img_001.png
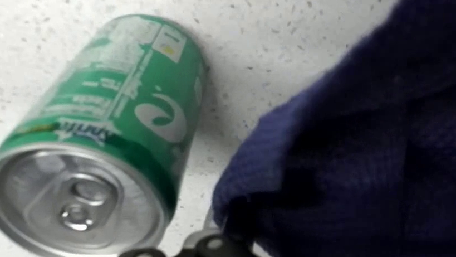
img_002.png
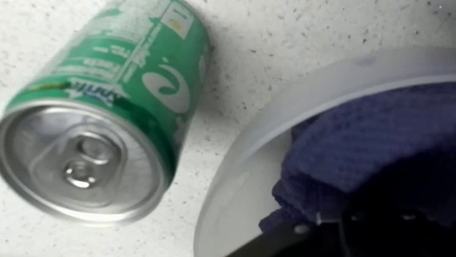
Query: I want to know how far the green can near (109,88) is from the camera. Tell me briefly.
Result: It's roughly 12.4 centimetres from the lens.
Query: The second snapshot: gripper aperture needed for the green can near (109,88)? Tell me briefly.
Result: 5.5 centimetres wide.
